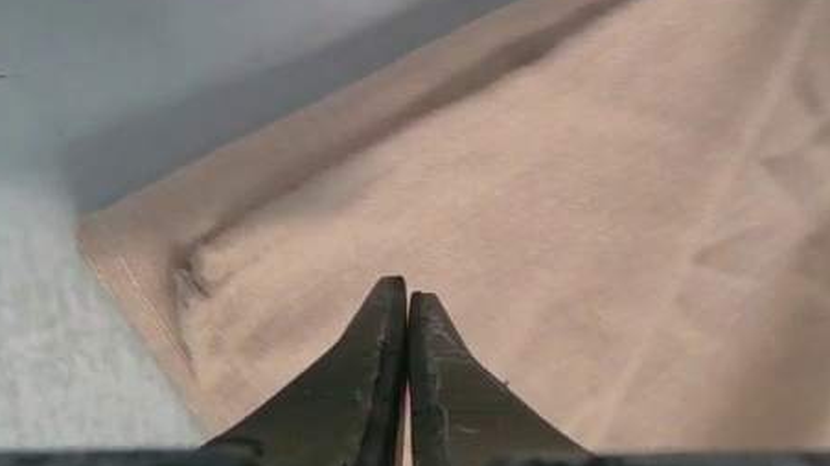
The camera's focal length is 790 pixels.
**Approach-axis distance from fingertips to the beige-tan napkin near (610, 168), please. Measure in metres. Just the number.**
0.061

**right shift needed to reach the beige-tan napkin?**
yes

